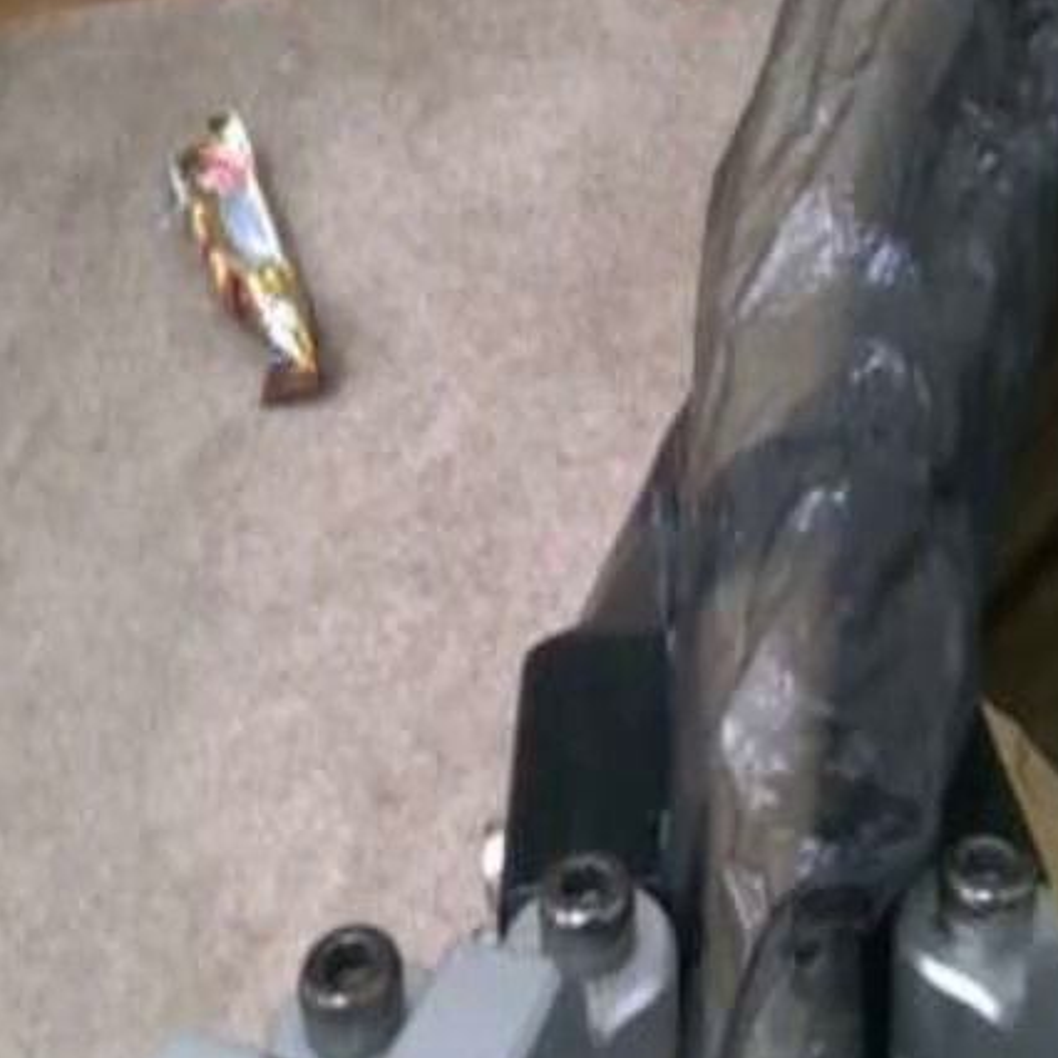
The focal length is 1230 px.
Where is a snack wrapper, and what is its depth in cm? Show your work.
Location: (214, 175)
Opposite edges: (202, 138), (296, 397)
Size in pixels = sqrt((296 - 202)^2 + (397 - 138)^2) = 276 px
True size ≈ 17.9 cm
Distance = focal length * true size / size in pixels = 1230 * 17.9 / 276 = 79.8 cm
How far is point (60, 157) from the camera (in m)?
0.869
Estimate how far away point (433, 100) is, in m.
0.851
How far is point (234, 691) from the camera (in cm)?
62.5
